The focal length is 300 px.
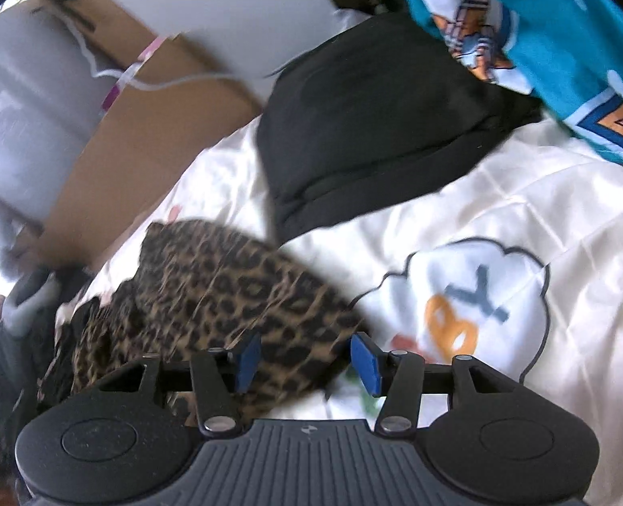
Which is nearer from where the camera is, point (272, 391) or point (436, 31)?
point (272, 391)

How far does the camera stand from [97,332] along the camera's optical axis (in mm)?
393

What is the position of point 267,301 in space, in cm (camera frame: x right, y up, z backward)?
(-3.6, -4.0, -24.4)

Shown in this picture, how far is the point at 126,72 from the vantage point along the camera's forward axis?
40.4cm

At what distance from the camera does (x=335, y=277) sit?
243 mm

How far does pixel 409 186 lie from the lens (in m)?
0.221

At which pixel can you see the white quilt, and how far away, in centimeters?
(494, 219), 17.5 centimeters

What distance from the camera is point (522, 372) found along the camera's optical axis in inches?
5.06

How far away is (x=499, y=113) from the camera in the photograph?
181mm

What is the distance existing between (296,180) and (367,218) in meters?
0.072

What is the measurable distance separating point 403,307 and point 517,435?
0.482 ft

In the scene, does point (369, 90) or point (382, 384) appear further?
point (369, 90)

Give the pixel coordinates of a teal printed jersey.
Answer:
[555, 47]

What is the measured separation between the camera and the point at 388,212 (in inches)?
9.10

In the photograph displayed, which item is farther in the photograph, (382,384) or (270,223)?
(270,223)

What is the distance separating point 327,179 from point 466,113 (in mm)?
129

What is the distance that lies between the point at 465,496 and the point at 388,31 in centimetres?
41.5

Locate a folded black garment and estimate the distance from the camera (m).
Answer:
(378,123), 0.236 m

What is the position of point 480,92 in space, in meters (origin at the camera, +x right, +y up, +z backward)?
(0.136, 0.131, -0.190)

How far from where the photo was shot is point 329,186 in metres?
0.246
